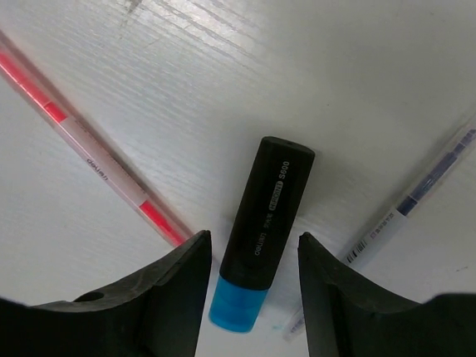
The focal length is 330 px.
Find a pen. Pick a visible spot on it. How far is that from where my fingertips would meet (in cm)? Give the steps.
Where the fingertips would meet: pixel (253, 238), depth ≈ 14.9 cm
Pen: pixel (25, 82), depth ≈ 13.6 cm
Forward = object depth - fingertip depth = 13.6 - 14.9 = -1.3 cm
Right of the fingertips ≈ -9.6 cm
Down from the fingertips ≈ -6.7 cm
Total distance = √(forward² + right² + down²) = √((-1.3)² + (-9.6)² + (-6.7)²) = 11.8 cm
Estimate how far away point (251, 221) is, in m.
0.147
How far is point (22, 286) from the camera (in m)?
0.188
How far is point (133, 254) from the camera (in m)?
0.174
